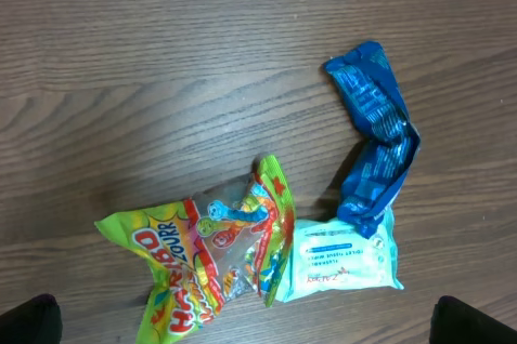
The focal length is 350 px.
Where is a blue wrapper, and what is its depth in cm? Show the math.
Position in the image: (361, 71)
Edges: (366, 42), (382, 219)
Apparent span = sqrt((382 - 366)^2 + (219 - 42)^2) = 178 px
Real span: about 16.7 cm
Depth = focal length * real span / apparent span = 350 * 16.7 / 178 = 32.8 cm
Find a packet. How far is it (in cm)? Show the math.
Position in the image: (339, 261)
Edges: (331, 221), (339, 289)
Apparent span = sqrt((339 - 331)^2 + (289 - 221)^2) = 68 px
Real span: about 6.5 cm
Depth = focal length * real span / apparent span = 350 * 6.5 / 68 = 33.5 cm
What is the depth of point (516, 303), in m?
0.421
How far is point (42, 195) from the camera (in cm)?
30.5
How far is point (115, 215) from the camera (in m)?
0.285
